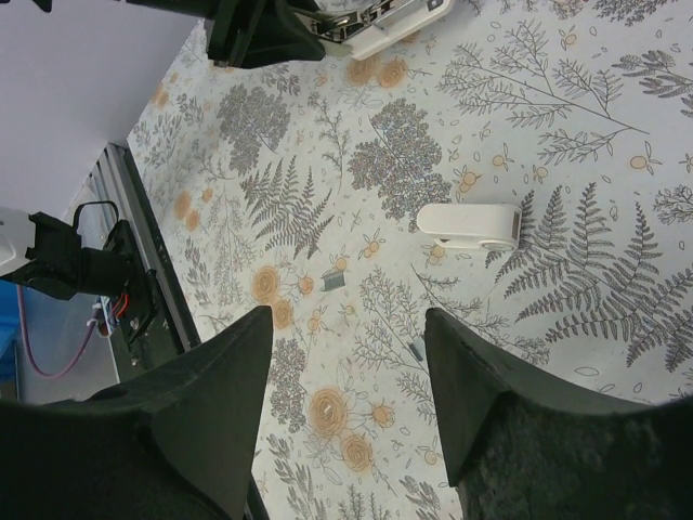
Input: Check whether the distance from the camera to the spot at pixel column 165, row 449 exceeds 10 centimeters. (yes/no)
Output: no
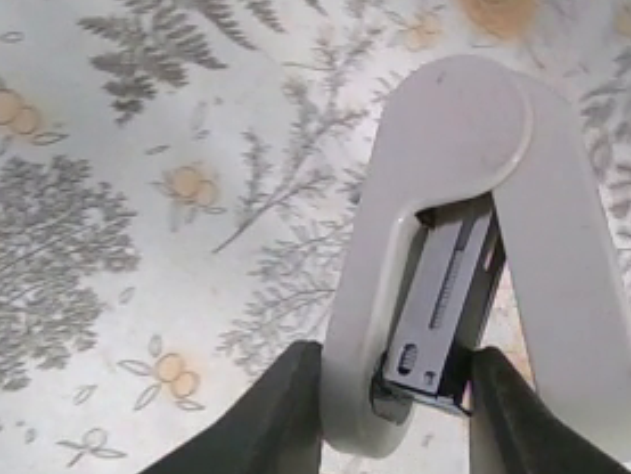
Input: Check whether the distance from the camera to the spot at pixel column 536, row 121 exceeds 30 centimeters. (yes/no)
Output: no
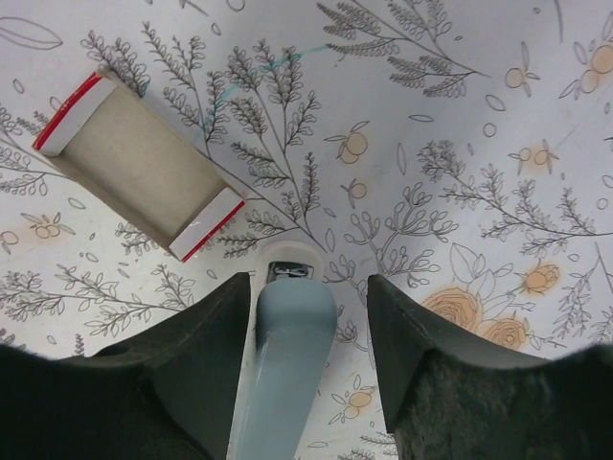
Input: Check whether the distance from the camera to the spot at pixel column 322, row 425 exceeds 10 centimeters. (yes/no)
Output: yes
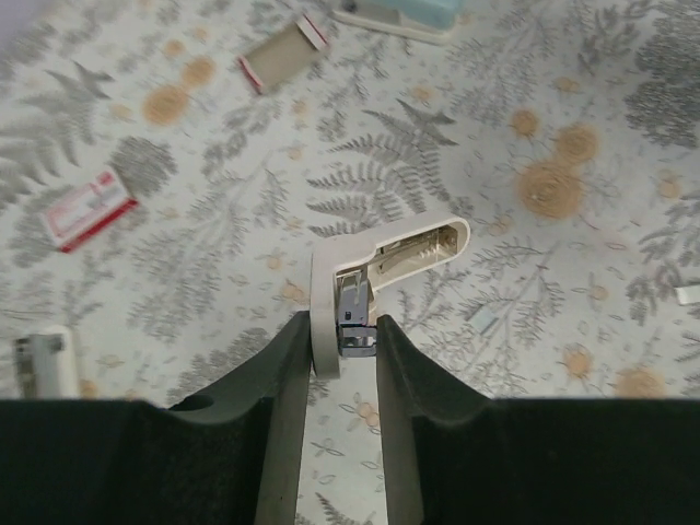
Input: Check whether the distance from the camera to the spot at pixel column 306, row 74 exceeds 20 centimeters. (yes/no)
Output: yes
